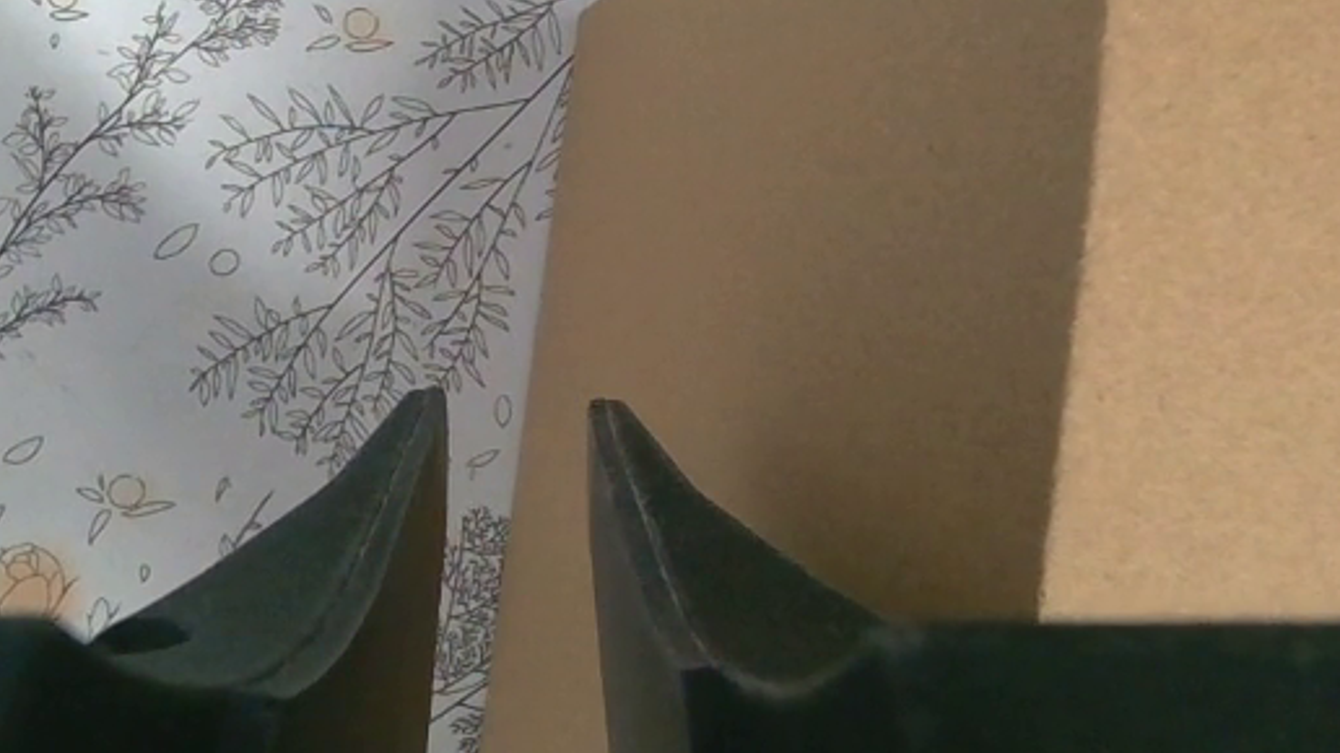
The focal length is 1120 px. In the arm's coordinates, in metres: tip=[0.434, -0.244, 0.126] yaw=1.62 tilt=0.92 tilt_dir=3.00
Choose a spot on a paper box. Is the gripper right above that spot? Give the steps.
Paper box: pixel (1094, 247)
Spot straight below the gripper: (406, 362)
Gap right in the picture ≈ 0.034 m
Gap up in the picture ≈ 0.020 m
Picture right, in the arm's axes = (cos(yaw), sin(yaw)) = (cos(1.62), sin(1.62)) = (-0.049, 0.999)
Picture up, in the arm's axes = (-sin(yaw), cos(yaw)) = (-0.999, -0.049)
Move = gap right · picture right + gap up · picture up = 0.034 · (-0.049, 0.999) + 0.020 · (-0.999, -0.049) = (-0.022, 0.033) m
New position = tip + move = (0.434, -0.244) + (-0.022, 0.033) = (0.412, -0.211) m
Length of the move = √((-0.022)² + 0.033²) = 0.040 m
Lined up (within 0.02 m)? 0.040 ≥ 0.02, so no
